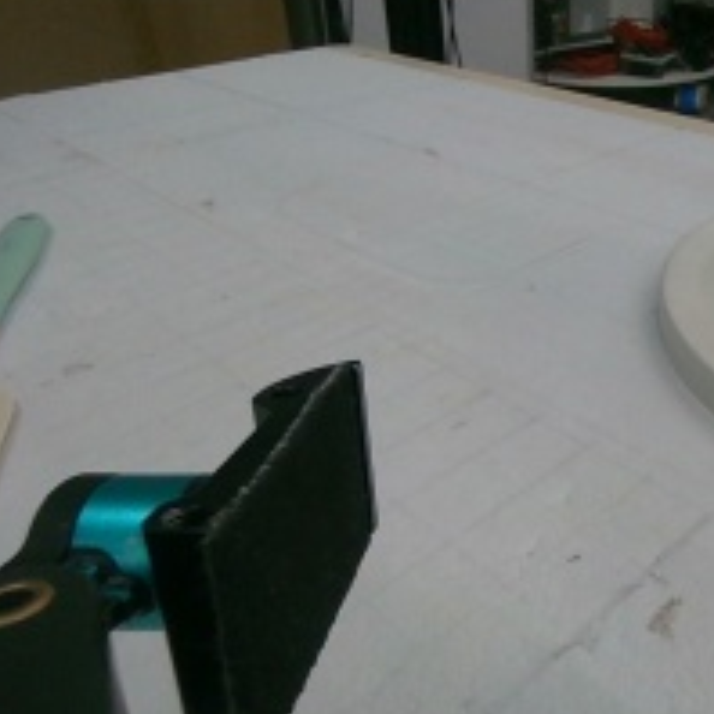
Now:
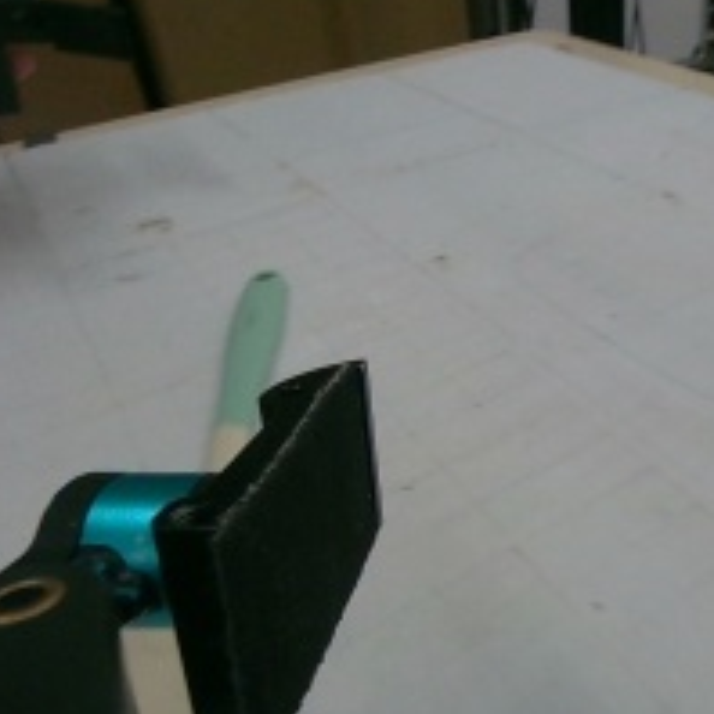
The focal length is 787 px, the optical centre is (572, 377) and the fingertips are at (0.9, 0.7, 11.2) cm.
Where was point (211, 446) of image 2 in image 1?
out of view
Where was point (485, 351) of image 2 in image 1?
[238, 262]
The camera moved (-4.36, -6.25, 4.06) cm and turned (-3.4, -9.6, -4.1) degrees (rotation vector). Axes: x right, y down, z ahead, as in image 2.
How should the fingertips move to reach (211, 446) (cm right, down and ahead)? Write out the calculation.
Same point in image 1: out of view, so can't triangulate
Estimated depth: about 24.5 cm
Right of the camera = (x - centre x) * depth / focal length = (211 - 572) * 24.5 / 787 = -11.2 cm
Down from the camera = (y - centre y) * depth / focal length = (446 - 377) * 24.5 / 787 = 2.1 cm
Offset = (right, down, depth) - fingertips = (-11.2, 2.1, 24.5) - (0.9, 0.7, 11.2) = (-12.1, 1.4, 13.3) cm
Between the fingers? no
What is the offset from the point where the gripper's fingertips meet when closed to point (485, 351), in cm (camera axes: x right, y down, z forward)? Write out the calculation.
Same point in image 1: (238, 262)
Lens distortion: small
Corrected for the turn = (238, 262) rotated by (3.4, 9.6, 4.1) degrees = (392, 203)
Disparity in y = 203 - 351 = -148 px
Pixels from centre = 203 - 377 = -174 px
Depth = (focal length * move down - pixels from centre * move ahead) / disparity = (787 * (-6.25) - (-174) * 4.06) / (-148) = (-4918.75 - (-706.44)) / (-148) = -4212.31 / (-148) = 28.5 cm
Right of the camera = (x - centre x) * depth / focal length = (485 - 572) * 28.5 / 787 = -3.2 cm
Down from the camera = (y - centre y) * depth / focal length = (351 - 377) * 28.5 / 787 = -0.9 cm
Offset = (right, down, depth) - fingertips = (-3.2, -0.9, 28.5) - (0.9, 0.7, 11.2) = (-4.1, -1.6, 17.3) cm
Between the fingers? no
